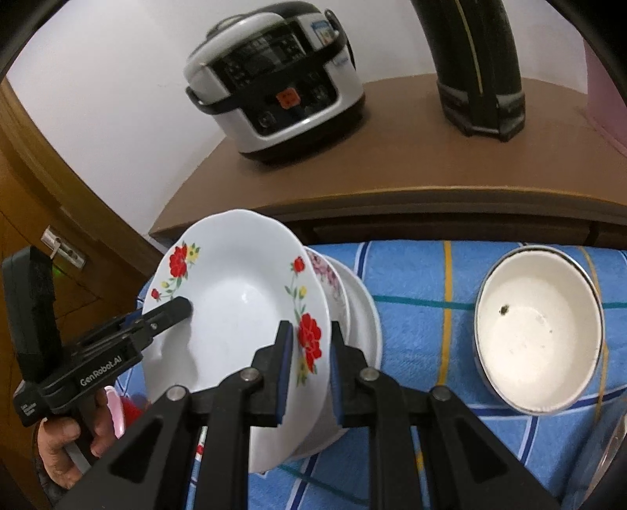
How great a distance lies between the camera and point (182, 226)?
35.4 cm

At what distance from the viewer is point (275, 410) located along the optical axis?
2.52 inches

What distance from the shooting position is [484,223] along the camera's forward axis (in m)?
0.171

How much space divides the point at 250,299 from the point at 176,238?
32.6 centimetres

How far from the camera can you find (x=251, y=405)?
66 millimetres

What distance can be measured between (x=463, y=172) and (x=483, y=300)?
0.115 m

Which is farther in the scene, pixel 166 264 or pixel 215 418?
pixel 166 264

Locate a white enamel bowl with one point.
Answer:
(539, 334)

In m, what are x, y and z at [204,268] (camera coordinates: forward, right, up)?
(0.176, -0.079, 0.000)

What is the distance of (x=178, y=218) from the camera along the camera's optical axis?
37.4 centimetres

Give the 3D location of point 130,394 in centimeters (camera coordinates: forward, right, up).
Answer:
(25.2, -26.6, -19.3)

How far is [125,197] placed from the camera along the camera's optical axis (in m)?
0.373

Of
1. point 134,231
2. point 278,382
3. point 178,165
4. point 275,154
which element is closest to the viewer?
point 278,382

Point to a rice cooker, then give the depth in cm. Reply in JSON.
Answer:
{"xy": [274, 79], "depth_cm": 19.0}

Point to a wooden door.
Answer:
(59, 220)

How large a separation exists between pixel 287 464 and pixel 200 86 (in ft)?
1.273

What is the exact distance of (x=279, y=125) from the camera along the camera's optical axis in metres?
0.237

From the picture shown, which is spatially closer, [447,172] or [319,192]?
[447,172]

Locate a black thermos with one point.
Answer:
(478, 67)

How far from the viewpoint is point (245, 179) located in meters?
0.324

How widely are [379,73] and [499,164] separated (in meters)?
0.392
